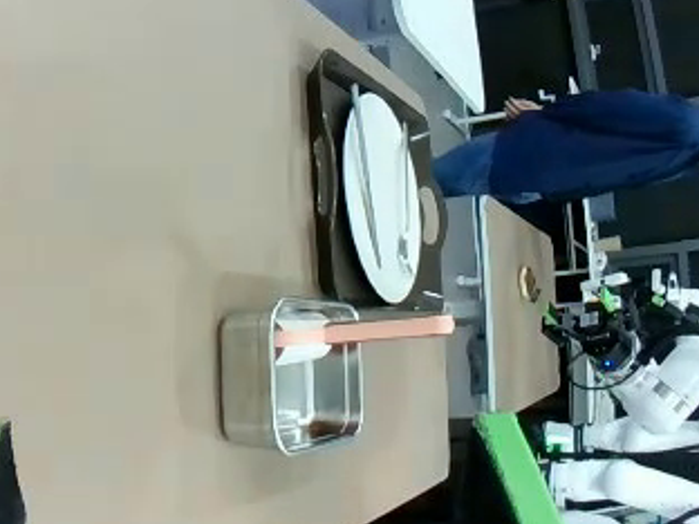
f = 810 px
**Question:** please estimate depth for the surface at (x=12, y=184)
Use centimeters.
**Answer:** 44.8 centimeters

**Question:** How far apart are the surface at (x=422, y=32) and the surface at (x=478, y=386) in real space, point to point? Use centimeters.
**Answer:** 108.4 centimeters

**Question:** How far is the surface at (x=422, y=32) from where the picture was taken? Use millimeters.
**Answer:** 1366 millimeters

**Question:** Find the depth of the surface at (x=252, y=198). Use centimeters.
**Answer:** 72.6 centimeters

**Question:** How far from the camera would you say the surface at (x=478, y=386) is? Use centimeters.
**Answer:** 214.4 centimeters

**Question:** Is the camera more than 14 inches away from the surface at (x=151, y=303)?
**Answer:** Yep

